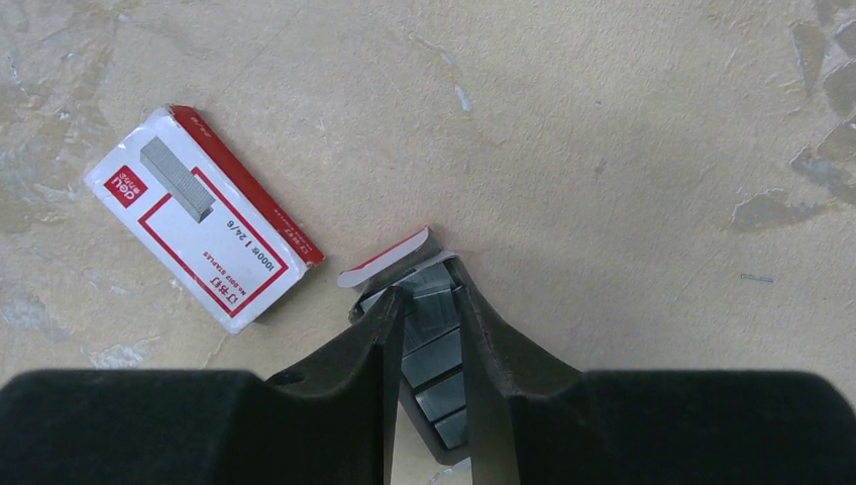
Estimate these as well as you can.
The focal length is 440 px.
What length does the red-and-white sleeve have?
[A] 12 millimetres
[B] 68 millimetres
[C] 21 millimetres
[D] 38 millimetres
[B] 68 millimetres
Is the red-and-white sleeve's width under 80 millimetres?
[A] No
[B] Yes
[B] Yes
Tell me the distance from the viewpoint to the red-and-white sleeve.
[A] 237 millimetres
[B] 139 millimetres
[B] 139 millimetres
